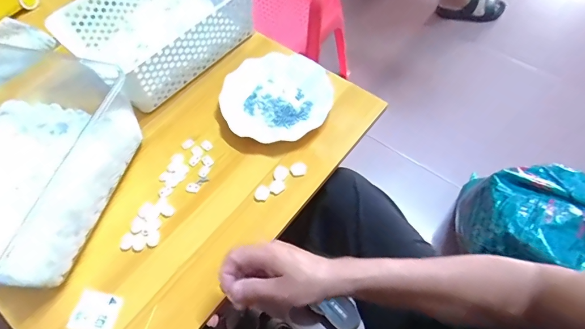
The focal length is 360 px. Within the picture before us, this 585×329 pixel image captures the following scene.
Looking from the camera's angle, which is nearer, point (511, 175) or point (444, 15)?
point (511, 175)

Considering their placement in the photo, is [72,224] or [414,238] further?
[414,238]

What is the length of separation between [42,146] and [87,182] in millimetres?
154

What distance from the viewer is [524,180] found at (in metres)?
0.82

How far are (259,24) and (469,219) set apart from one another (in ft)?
2.72

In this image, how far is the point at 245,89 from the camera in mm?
636

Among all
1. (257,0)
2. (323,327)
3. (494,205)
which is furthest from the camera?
(257,0)

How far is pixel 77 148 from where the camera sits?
0.47 meters

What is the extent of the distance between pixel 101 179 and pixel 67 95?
0.22 m

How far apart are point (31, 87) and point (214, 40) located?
1.040 ft

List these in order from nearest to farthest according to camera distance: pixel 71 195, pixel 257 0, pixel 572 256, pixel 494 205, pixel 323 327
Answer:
1. pixel 71 195
2. pixel 572 256
3. pixel 494 205
4. pixel 323 327
5. pixel 257 0

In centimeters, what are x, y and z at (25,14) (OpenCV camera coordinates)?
(-56.9, -32.0, 77.7)

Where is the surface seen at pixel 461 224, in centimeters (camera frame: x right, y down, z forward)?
(39.7, 14.2, 85.8)

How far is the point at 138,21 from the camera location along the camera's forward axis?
2.252 ft

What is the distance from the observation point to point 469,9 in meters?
1.46

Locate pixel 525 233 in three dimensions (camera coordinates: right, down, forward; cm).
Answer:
(46.6, 13.8, 73.0)

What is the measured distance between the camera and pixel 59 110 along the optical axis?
1.945 ft

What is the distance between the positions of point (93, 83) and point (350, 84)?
1.438ft

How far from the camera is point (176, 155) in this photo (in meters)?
0.58

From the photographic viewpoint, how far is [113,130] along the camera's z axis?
1.731 ft

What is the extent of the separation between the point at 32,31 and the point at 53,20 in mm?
194

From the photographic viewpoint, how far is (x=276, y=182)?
1.803 ft

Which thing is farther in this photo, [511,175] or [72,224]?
[511,175]
